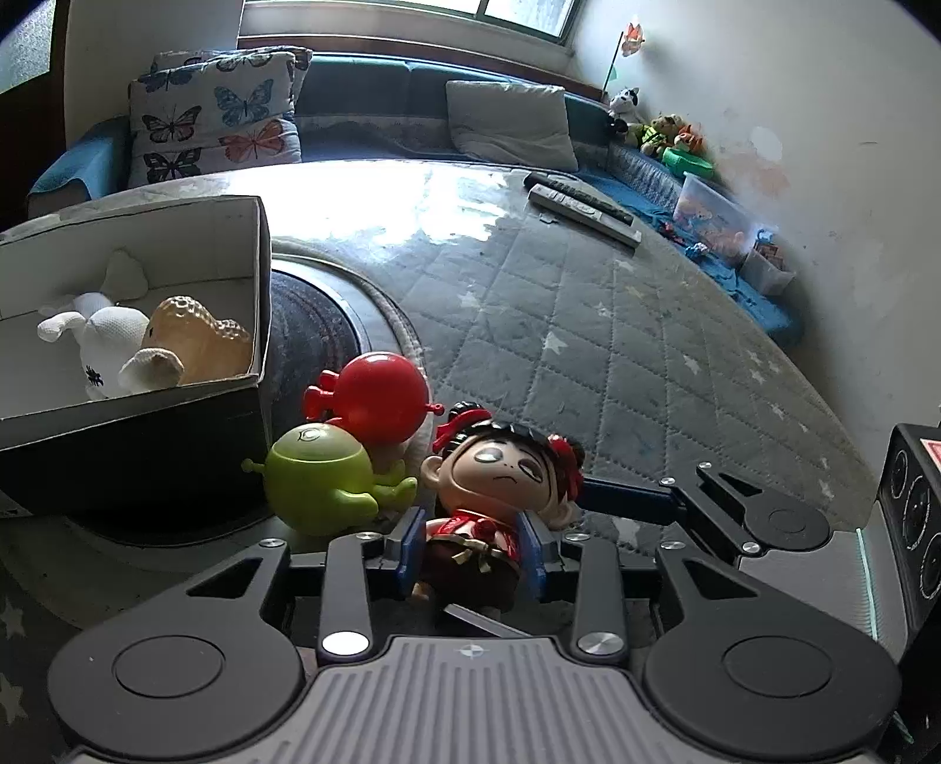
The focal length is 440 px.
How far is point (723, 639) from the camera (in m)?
0.054
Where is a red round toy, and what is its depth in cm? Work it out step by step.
Location: (383, 394)
Opposite edges: (350, 362), (388, 446)
Size in pixels = √((388 − 350)² + (446 − 362)²) = 92 px
Physical size ≈ 4.4 cm
Distance = focal length × physical size ÷ size in pixels = 440 × 4.4 ÷ 92 = 21.0 cm
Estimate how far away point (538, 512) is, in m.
0.167
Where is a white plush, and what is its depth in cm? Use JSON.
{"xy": [103, 341], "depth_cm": 15.8}
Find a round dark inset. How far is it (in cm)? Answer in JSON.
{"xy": [312, 335], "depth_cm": 26.9}
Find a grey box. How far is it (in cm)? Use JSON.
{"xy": [259, 247], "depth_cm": 20.5}
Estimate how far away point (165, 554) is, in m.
0.156
